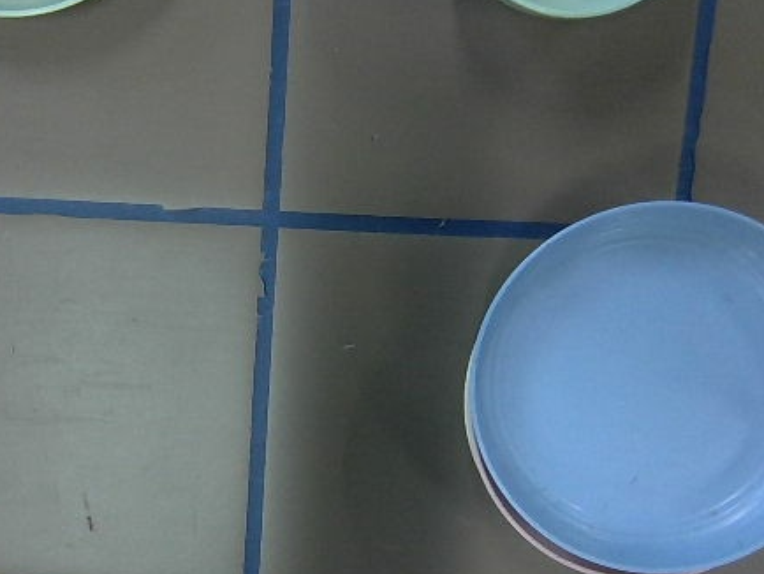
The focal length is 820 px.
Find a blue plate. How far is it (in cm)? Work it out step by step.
Location: (648, 372)
Edge pixels: (646, 203), (646, 573)
Span in pixels = 573 - 203 = 370 px
Physical span ≈ 21.2 cm
Depth = focal length × physical span / span in pixels = 820 × 21.2 / 370 = 47.0 cm
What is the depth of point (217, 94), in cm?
47.8
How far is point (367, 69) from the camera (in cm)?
47.5
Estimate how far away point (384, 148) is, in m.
0.48
